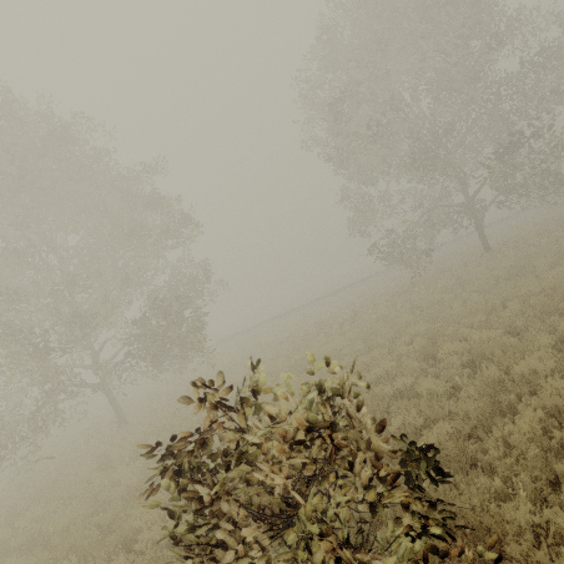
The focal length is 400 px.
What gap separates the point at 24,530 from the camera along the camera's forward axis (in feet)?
35.3

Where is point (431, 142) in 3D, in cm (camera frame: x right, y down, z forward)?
(760, -710, 1941)

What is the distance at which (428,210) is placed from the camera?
23980 millimetres

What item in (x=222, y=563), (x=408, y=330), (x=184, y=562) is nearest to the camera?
(x=222, y=563)

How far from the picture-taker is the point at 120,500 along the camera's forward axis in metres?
11.1

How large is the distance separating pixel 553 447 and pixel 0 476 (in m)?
26.5

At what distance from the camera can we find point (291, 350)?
21.5m

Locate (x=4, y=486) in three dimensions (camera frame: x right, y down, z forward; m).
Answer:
(-12.11, 8.82, 18.93)

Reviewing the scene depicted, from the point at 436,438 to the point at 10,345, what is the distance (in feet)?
51.2

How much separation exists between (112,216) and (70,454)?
1109 cm

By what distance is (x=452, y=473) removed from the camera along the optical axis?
622 centimetres

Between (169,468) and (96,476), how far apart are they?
12.2 metres

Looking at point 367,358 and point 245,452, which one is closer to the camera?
point 245,452

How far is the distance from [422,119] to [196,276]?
14222 millimetres

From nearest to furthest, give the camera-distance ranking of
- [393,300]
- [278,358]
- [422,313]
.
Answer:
[422,313] → [278,358] → [393,300]

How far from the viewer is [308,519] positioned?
9.80 ft

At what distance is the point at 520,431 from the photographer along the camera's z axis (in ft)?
18.8

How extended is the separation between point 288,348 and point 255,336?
12860 mm

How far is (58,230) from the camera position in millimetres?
21623

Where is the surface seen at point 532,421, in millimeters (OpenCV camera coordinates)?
(3602, 1971, 5781)

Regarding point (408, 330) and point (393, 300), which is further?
point (393, 300)

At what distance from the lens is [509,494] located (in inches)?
208
